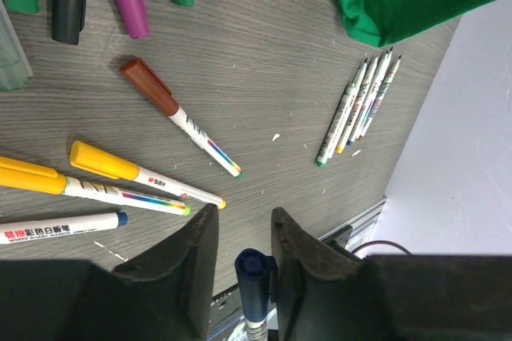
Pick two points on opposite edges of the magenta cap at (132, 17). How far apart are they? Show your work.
True size ≈ 1.2 cm
Edge pixels: (123, 20), (146, 14)
Apparent size = √((146 − 123)² + (20 − 14)²) = 24 px
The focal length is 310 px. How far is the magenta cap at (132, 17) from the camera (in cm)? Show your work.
Depth = focal length × true size ÷ apparent size = 310 × 1.2 ÷ 24 = 15.5 cm
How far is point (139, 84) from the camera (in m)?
0.169
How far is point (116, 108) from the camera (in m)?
0.175
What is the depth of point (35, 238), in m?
0.162
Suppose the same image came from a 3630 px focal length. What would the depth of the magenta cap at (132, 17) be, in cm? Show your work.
Depth = focal length × true size ÷ apparent size = 3630 × 1.2 ÷ 24 = 181.5 cm
